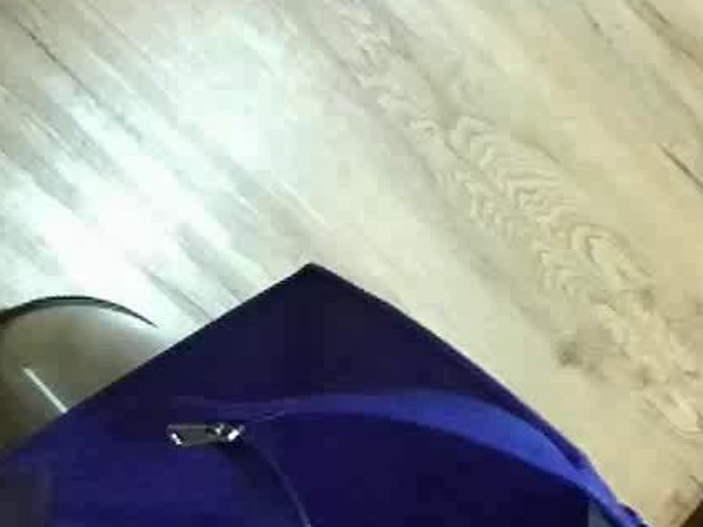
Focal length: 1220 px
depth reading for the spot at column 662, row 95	1.61 m
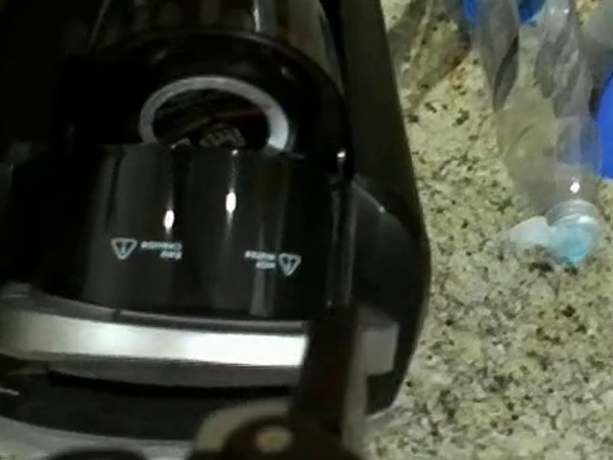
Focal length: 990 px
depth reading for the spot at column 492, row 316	0.74 m
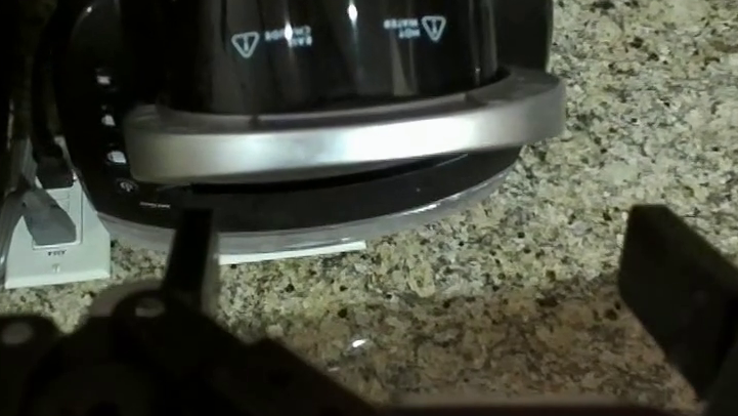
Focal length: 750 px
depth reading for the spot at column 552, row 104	0.21 m
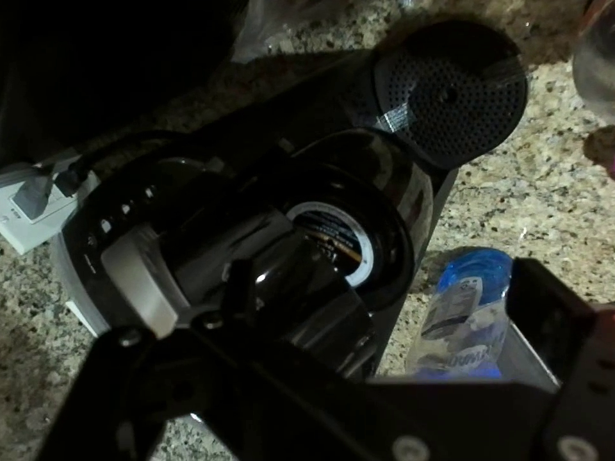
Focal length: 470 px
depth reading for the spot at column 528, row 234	0.49 m
